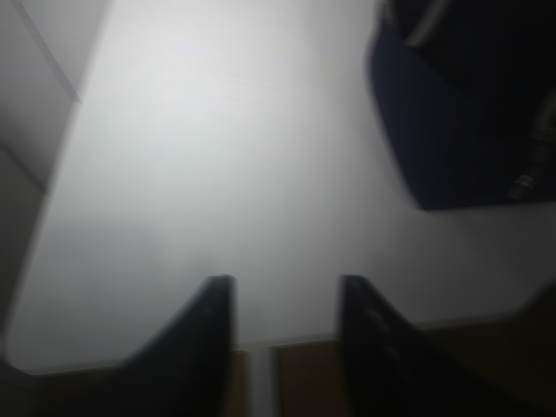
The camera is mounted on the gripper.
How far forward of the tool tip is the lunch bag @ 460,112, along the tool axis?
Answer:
Approx. 0.177 m.
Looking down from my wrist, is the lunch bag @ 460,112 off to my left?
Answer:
No.
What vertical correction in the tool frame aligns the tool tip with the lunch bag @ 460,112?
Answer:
0.026 m up.
